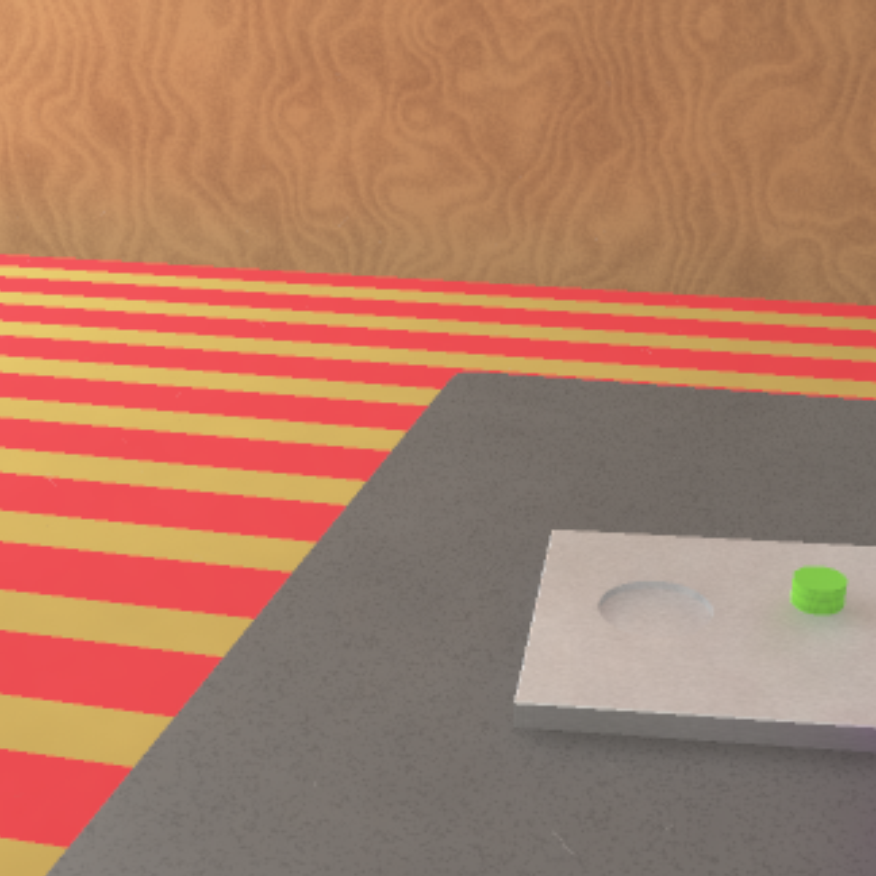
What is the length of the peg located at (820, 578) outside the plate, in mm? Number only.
9
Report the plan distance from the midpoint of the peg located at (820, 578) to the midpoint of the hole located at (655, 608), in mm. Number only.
55
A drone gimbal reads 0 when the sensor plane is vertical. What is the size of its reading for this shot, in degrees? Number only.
22
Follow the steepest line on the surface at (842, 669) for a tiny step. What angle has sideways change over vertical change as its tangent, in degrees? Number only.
90
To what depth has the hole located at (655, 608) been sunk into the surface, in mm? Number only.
3
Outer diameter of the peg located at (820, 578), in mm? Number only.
18
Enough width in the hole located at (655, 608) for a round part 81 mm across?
no
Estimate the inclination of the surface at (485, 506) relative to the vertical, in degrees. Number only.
90
